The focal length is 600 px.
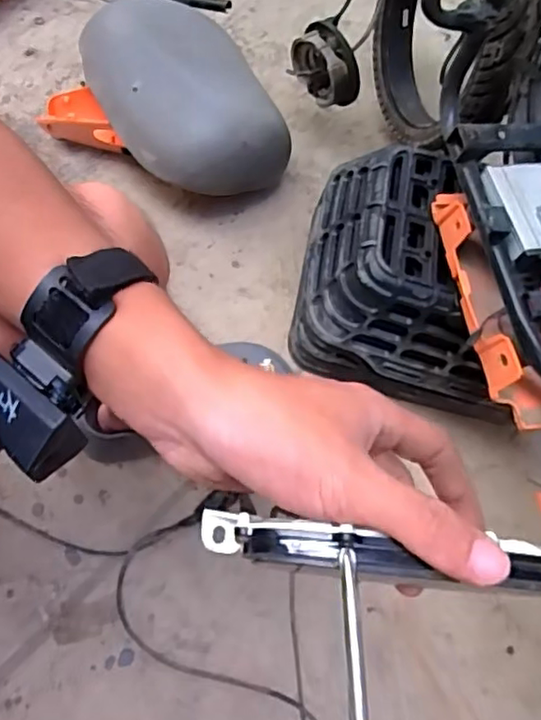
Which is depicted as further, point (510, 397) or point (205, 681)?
point (205, 681)

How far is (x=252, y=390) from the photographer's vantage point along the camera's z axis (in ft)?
0.833

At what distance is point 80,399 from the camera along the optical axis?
11.25 inches

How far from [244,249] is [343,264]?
9.46 inches

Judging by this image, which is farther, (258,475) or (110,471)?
(110,471)

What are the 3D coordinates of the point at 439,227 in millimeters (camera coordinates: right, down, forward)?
(176, -145, 649)

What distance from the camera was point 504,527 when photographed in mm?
800

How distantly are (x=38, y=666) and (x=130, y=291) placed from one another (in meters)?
0.562

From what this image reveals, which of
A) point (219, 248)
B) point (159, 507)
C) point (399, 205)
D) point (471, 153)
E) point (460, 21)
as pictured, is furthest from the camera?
point (219, 248)

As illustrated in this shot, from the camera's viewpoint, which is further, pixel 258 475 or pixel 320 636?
pixel 320 636

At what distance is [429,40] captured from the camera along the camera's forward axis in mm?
1099

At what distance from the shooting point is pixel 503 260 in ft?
1.919

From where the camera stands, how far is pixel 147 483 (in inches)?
29.20

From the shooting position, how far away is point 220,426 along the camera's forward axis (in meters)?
0.246

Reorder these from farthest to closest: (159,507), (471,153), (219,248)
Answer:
1. (219,248)
2. (159,507)
3. (471,153)

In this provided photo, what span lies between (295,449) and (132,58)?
0.681 meters

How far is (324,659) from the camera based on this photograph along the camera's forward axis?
73.5 centimetres

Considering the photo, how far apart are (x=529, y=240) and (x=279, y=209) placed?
15.76 inches

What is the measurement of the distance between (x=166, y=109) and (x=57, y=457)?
611 mm

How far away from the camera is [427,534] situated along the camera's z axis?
0.243 meters

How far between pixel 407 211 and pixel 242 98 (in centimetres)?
27.8

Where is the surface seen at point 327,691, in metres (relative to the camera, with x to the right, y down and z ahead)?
(0.051, 0.335, 0.732)

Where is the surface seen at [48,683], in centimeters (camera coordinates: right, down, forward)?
(-23.3, 32.2, 66.7)
